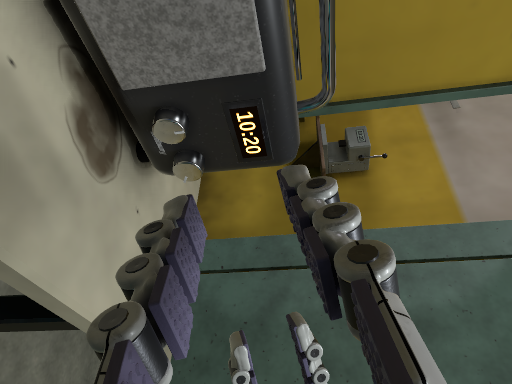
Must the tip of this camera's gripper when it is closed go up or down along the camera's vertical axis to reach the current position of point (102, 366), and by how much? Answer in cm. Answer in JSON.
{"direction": "down", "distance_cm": 2.6}

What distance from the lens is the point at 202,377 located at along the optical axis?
1519 millimetres

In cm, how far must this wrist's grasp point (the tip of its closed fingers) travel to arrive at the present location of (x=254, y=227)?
222.4

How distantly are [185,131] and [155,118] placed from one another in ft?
0.080

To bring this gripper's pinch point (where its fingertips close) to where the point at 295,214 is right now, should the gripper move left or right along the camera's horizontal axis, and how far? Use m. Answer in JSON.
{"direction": "right", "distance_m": 0.019}

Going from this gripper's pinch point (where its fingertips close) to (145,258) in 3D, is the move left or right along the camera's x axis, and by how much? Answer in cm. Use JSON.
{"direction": "left", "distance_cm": 3.0}

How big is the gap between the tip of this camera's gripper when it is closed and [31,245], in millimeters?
139

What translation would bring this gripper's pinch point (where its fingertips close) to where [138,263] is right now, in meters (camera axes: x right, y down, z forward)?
(-0.032, 0.010, -0.032)

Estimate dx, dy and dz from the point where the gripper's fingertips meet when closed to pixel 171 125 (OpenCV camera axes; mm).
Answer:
(-59, -63, 129)

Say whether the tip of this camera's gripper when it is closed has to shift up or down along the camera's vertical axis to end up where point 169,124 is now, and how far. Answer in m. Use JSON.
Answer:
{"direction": "up", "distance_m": 0.064}

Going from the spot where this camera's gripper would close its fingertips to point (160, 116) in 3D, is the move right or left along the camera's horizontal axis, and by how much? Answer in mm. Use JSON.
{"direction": "left", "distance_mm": 67}

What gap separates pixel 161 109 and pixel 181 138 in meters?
0.026

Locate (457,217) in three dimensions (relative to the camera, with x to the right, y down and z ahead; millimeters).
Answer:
(1192, 151, 2161)

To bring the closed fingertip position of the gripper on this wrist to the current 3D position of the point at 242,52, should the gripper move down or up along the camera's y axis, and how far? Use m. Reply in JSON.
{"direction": "up", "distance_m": 0.106}

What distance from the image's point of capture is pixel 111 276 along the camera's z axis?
289 mm

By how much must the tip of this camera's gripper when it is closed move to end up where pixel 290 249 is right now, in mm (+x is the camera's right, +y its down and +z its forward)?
(185, 286, 1748)

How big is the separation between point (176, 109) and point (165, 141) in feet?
0.090

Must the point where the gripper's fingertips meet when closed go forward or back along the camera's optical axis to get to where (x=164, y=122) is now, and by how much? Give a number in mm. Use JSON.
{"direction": "forward", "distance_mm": 127}

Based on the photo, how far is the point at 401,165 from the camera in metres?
2.477

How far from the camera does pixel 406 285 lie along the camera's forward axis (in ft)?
5.343
